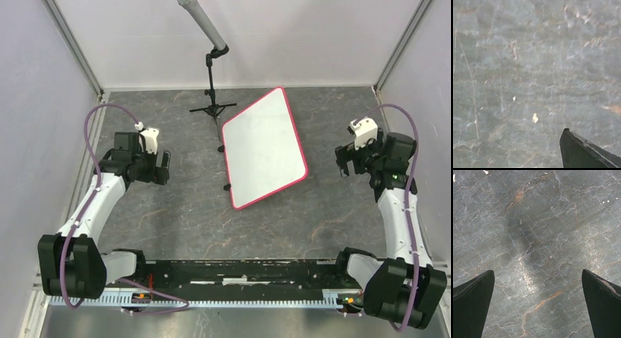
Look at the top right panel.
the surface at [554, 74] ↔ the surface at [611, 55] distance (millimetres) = 88
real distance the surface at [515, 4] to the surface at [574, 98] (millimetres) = 135
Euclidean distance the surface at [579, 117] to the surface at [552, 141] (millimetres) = 47
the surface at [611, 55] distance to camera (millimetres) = 388
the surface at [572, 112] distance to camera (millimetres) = 350
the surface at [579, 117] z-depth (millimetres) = 352
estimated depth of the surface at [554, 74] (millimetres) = 350
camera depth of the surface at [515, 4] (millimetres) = 347
